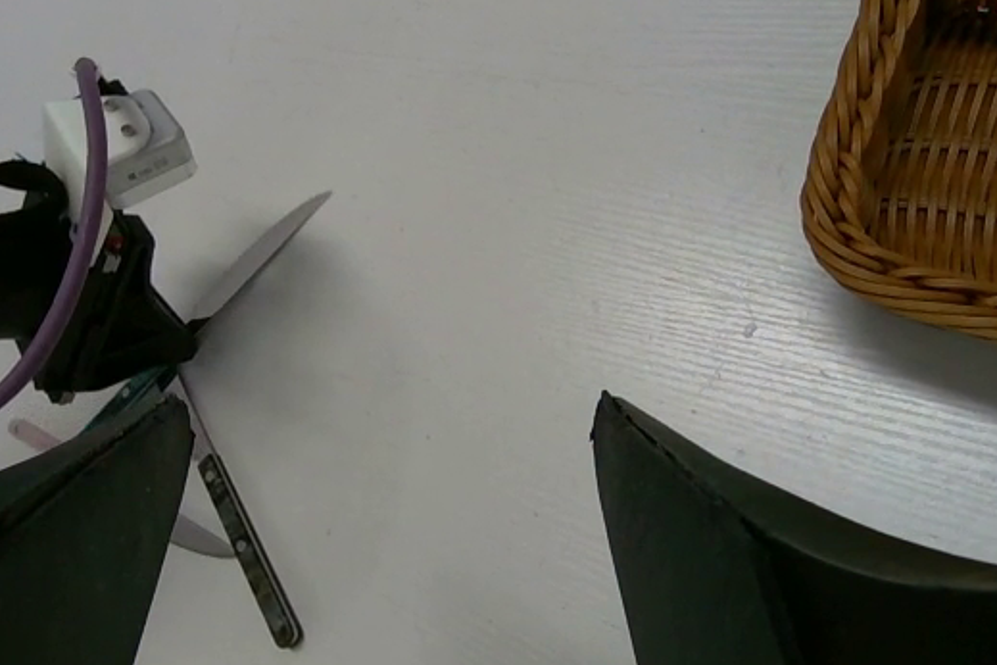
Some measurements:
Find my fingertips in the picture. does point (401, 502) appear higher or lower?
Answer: Lower.
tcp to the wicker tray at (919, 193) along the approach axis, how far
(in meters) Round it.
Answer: About 0.13 m.
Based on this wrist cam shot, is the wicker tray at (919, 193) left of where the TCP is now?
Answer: No.
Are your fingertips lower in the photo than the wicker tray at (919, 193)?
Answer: Yes.
